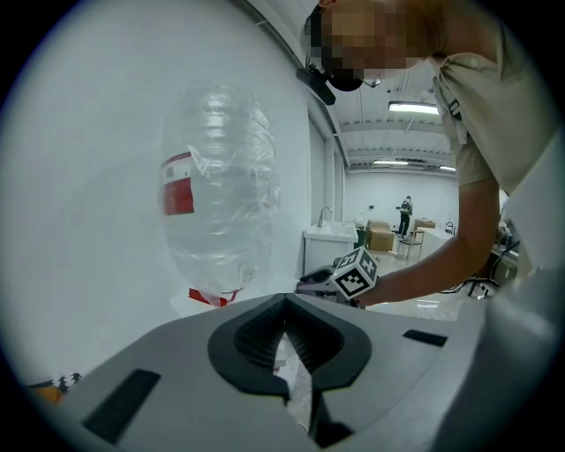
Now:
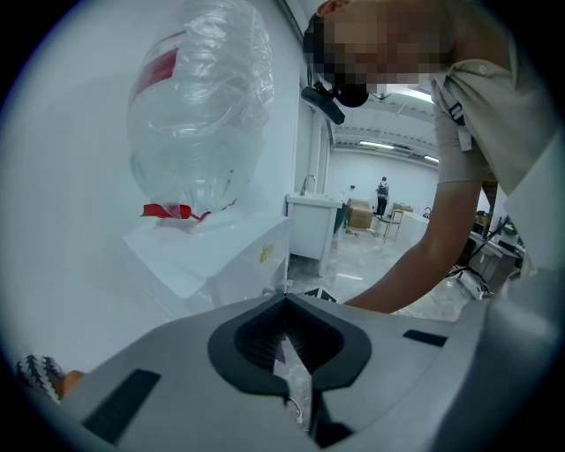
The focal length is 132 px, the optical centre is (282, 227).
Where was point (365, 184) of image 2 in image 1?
[384, 203]
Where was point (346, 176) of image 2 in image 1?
[364, 196]
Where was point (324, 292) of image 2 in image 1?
hidden
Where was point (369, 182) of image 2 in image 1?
[387, 200]
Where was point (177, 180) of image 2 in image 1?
[219, 292]
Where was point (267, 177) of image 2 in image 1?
[285, 219]
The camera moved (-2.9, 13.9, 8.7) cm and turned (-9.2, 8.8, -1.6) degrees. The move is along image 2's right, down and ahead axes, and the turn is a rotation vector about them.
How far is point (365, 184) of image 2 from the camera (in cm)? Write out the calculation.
Same point in image 1: (384, 203)
Lens distortion: too large to triangulate
Estimated depth ~ 432.0 cm
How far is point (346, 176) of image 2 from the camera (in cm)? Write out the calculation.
Same point in image 1: (364, 196)
Lens distortion: too large to triangulate
Estimated depth ~ 445.2 cm
